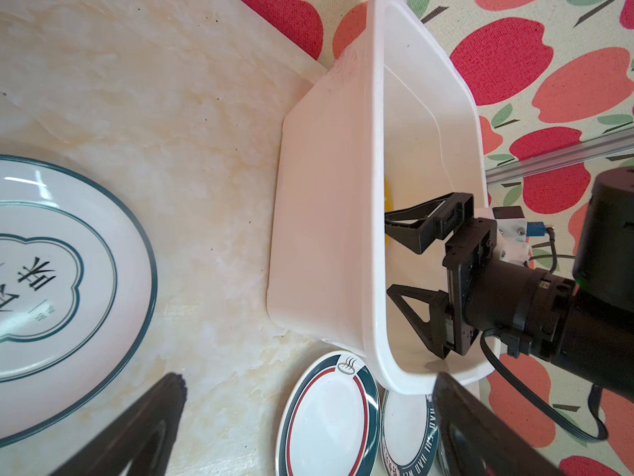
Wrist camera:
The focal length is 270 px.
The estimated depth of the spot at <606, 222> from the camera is 0.142 m.
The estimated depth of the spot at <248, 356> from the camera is 0.298 m.
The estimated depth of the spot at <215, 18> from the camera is 0.325 m.
